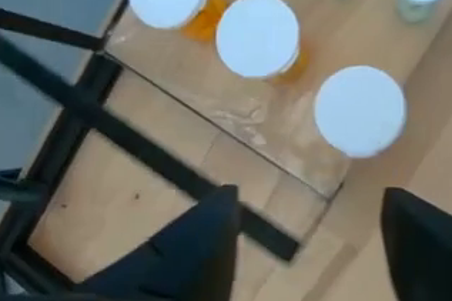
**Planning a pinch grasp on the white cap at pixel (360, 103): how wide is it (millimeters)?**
roughly 46 mm

